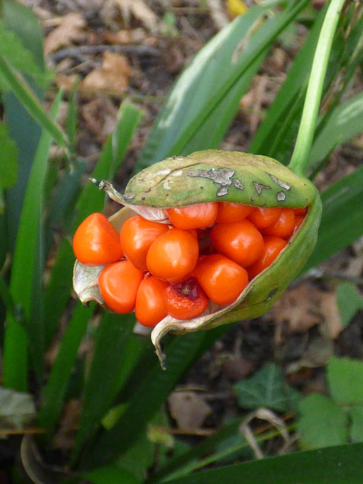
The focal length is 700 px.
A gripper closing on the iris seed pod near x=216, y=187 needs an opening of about 3.7 cm.
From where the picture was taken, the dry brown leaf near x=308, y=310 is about 32.4 cm away.
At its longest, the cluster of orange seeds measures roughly 4.7 cm.
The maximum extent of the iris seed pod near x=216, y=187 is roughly 5.3 cm.
